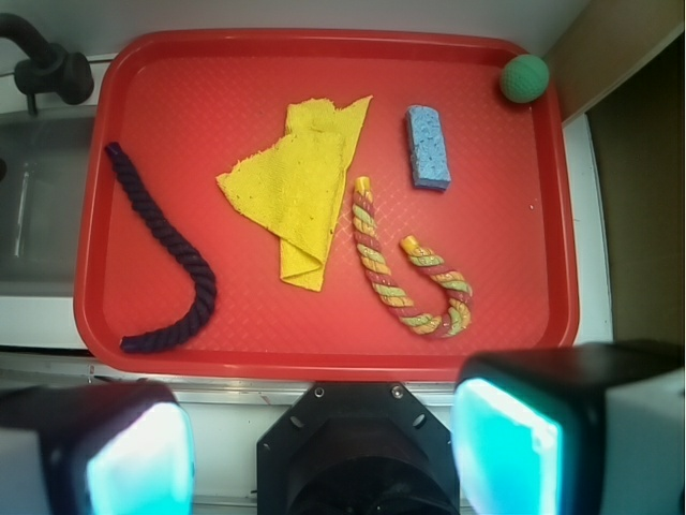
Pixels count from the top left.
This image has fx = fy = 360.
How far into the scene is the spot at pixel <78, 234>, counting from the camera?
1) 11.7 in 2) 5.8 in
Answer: 1
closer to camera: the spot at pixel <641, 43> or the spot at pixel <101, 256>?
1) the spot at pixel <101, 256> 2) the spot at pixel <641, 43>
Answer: 2
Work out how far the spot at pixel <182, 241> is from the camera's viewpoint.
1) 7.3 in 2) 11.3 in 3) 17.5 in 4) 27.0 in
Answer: 2
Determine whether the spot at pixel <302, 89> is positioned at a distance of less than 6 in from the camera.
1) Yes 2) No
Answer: 2
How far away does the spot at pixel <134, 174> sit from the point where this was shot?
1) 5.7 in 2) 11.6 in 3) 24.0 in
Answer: 2
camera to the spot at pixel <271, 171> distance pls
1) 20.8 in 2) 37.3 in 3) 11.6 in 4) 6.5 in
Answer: 3
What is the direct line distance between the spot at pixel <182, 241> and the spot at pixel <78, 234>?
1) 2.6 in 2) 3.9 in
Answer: 2
